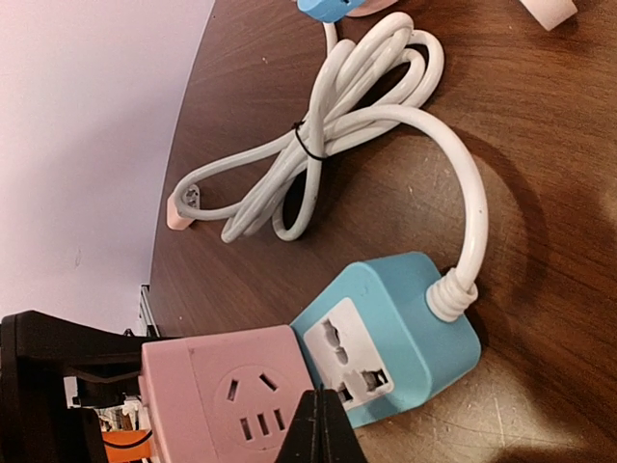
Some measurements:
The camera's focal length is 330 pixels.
depth gap the surface at (278,215) vs the surface at (348,321):
10.4 cm.
depth to the surface at (323,315):
11.3 cm.
spatial distance the surface at (348,321) to the surface at (170,27):
57.3 cm.
the surface at (227,55) distance from lens:
34.6 cm.
the surface at (170,27) vs the surface at (171,387) farther:
The surface at (170,27).
the surface at (171,387) distance from the surface at (579,364):
13.6 cm.
3D distance between the surface at (227,55) and the surface at (278,215):
25.8 cm.
